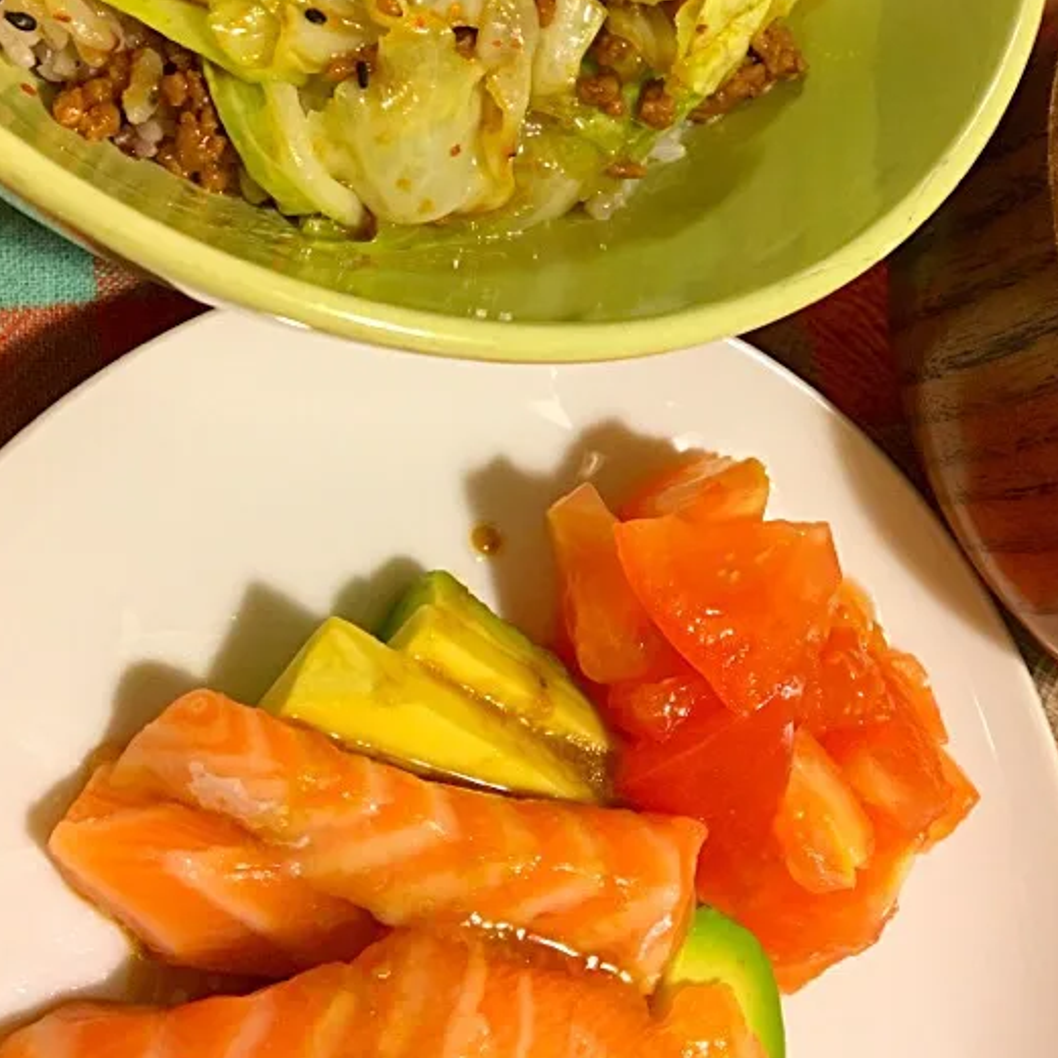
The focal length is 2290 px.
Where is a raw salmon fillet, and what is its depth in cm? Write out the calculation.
Location: (426, 835)
Opposite edges: (129, 745), (690, 916)
Span in pixels = √((690 - 129)² + (916 - 745)²) = 586 px
Physical span ≈ 8.7 cm
Depth = focal length · physical span / span in pixels = 2290 · 8.7 / 586 = 34.0 cm
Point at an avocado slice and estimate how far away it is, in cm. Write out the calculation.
Location: (422, 717)
Opposite edges: (291, 664), (605, 790)
Span in pixels = √((605 - 291)² + (790 - 664)²) = 338 px
Physical span ≈ 5.1 cm
Depth = focal length · physical span / span in pixels = 2290 · 5.1 / 338 = 34.6 cm
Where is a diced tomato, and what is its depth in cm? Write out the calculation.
Location: (737, 599)
Opposite edges: (617, 530), (818, 650)
Span in pixels = √((818 - 617)² + (650 - 530)²) = 234 px
Physical span ≈ 3.8 cm
Depth = focal length · physical span / span in pixels = 2290 · 3.8 / 234 = 37.2 cm
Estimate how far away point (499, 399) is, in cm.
37.8
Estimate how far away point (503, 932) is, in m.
0.353
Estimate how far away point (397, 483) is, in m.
0.365
